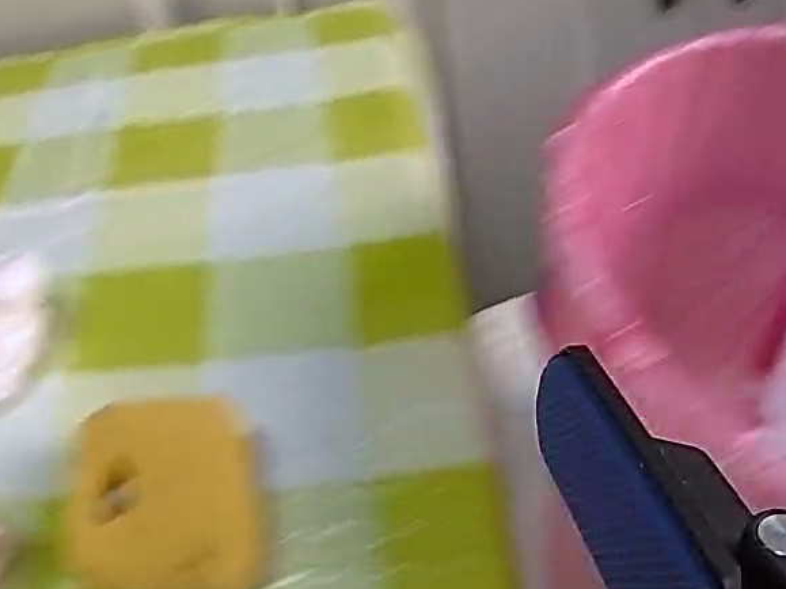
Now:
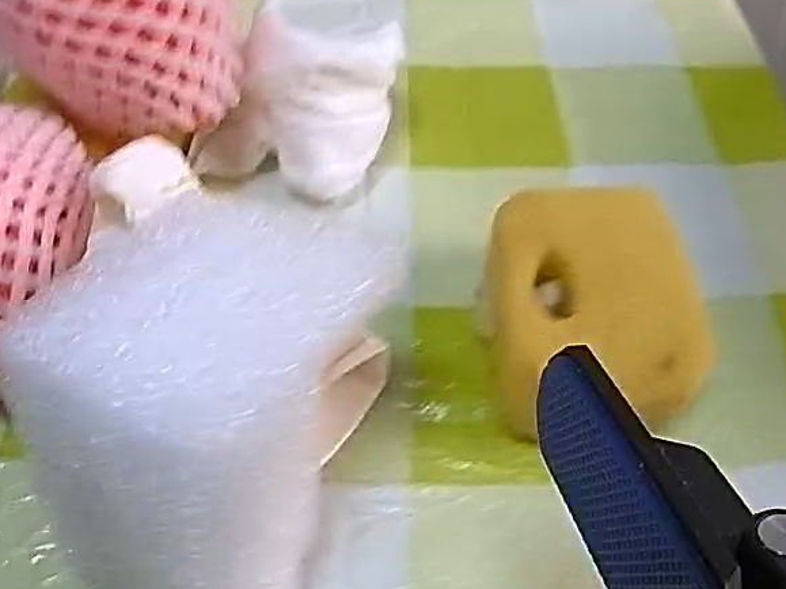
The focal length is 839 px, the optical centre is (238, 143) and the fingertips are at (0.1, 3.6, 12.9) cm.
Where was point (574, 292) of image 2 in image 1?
[138, 493]
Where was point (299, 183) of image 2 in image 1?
out of view
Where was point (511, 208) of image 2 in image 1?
[93, 420]
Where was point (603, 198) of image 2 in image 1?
[175, 409]
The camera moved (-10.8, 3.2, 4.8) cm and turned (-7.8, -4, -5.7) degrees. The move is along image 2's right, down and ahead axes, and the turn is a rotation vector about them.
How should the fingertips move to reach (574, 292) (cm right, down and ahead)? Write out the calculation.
Same point in image 1: (138, 493)
Lens distortion: too large to triangulate
Estimated depth ≈ 19.5 cm
Right of the camera ≈ 8.4 cm
Down from the camera ≈ 3.7 cm
From the fingertips = (right, down, depth) − fingertips = (8.4, 3.7, 19.5) − (0.1, 3.6, 12.9) = (8.3, 0.1, 6.6) cm
Between the fingers? no
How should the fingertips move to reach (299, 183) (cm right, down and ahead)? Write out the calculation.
Same point in image 1: out of view, so can't triangulate
Estimated depth ≈ 26.5 cm
Right of the camera = (x − centre x) × depth ÷ focal length = (299 − 238) × 26.5 ÷ 839 = 1.9 cm
Down from the camera = (y − centre y) × depth ÷ focal length = (183 − 143) × 26.5 ÷ 839 = 1.3 cm
From the fingertips = (right, down, depth) − fingertips = (1.9, 1.3, 26.5) − (0.1, 3.6, 12.9) = (1.8, -2.3, 13.6) cm
Between the fingers? no
